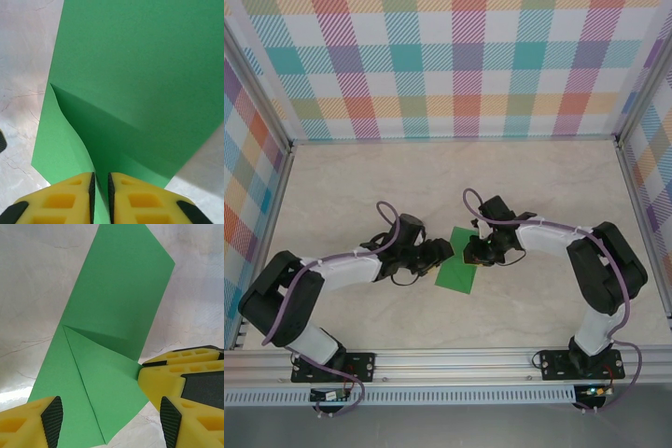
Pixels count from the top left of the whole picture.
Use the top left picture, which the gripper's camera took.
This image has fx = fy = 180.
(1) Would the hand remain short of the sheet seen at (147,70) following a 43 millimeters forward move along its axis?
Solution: no
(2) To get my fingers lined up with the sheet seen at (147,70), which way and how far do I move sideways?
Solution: right: 22 millimeters
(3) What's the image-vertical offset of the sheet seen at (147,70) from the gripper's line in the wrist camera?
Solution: up: 52 millimeters
